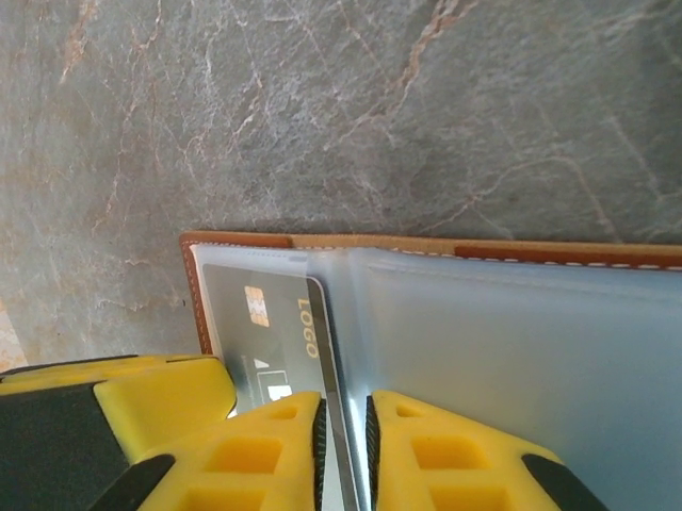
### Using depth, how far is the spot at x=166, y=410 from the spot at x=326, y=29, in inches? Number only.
3.9

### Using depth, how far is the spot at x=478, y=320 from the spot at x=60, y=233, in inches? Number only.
9.7

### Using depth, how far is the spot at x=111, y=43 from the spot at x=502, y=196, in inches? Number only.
5.4

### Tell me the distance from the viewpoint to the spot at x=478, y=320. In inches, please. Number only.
3.0

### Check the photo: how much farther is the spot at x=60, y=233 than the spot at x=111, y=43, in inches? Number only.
3.9

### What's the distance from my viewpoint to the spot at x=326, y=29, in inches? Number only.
3.2

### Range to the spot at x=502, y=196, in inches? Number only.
2.8

